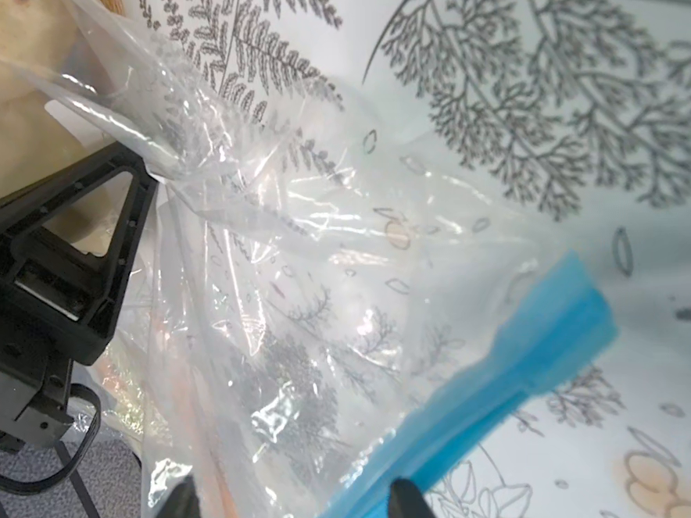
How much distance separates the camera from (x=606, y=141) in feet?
0.269

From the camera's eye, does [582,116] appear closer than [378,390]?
Yes

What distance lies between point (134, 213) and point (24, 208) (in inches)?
1.63

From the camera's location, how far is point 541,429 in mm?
120

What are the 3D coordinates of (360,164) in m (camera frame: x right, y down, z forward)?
(0.003, -0.021, 0.126)

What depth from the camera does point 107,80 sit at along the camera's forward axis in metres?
0.201

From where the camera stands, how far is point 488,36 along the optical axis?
88 millimetres

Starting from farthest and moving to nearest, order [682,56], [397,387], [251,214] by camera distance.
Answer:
1. [251,214]
2. [397,387]
3. [682,56]

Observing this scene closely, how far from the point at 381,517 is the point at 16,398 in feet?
0.449

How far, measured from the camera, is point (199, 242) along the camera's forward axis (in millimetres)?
217

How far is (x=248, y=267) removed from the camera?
19.7 centimetres

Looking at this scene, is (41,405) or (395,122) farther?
(41,405)

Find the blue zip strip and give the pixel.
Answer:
(503,371)

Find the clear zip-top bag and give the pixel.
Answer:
[298, 307]

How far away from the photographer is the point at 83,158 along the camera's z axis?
0.676 feet

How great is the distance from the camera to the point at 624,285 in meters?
0.091

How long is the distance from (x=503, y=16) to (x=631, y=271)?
0.140 ft

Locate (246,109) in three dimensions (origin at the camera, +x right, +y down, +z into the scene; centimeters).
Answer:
(-3.0, -4.2, 15.3)
